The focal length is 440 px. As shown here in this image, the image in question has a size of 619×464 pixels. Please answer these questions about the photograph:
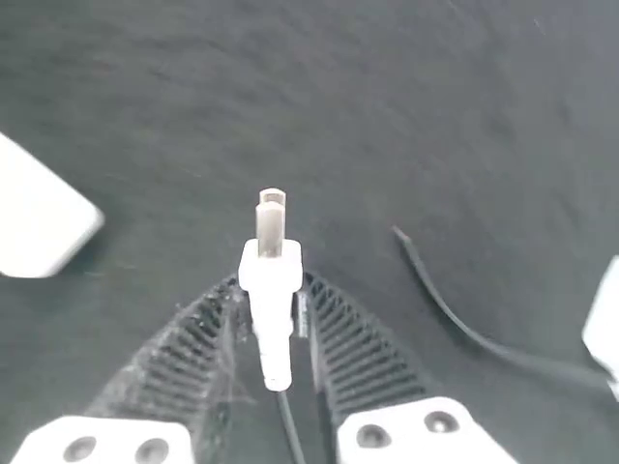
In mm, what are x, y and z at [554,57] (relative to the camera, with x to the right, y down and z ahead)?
(124, -83, 217)

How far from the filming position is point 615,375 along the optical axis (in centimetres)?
22.0

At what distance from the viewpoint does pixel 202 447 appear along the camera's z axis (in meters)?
0.077

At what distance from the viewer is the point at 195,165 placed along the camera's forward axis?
168 mm

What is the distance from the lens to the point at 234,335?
10.8cm

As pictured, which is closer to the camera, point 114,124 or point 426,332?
point 114,124

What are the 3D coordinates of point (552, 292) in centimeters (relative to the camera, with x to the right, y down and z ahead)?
(11.9, 3.2, 21.2)

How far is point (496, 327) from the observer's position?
202 millimetres

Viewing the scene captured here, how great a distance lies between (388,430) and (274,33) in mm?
155

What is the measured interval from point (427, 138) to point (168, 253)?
121mm

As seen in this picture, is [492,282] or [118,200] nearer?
[118,200]

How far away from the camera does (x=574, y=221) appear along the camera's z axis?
8.56 inches

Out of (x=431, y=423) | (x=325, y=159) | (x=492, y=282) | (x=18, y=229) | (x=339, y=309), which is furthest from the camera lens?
(x=492, y=282)

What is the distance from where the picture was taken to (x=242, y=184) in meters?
0.172

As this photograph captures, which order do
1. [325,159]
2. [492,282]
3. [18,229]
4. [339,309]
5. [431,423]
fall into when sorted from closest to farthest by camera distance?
[431,423], [339,309], [18,229], [325,159], [492,282]

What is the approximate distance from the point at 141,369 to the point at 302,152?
0.369ft

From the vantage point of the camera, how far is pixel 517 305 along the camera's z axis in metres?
0.206

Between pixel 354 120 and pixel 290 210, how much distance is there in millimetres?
48

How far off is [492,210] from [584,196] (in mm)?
55

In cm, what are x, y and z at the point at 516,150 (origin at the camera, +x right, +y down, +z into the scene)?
(10.1, -3.6, 20.9)

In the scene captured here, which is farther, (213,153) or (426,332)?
(426,332)

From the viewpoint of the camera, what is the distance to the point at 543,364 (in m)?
0.209

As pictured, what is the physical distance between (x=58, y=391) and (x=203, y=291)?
5.8cm
